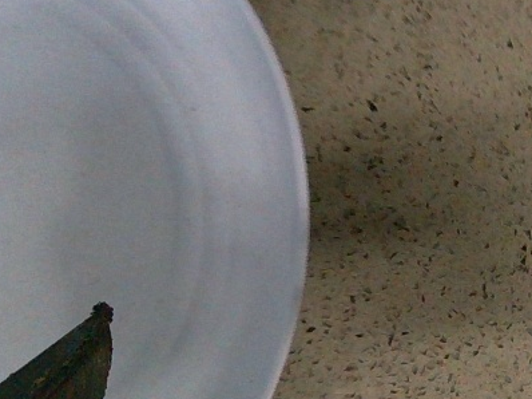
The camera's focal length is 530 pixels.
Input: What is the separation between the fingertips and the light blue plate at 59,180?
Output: approx 8.5 centimeters
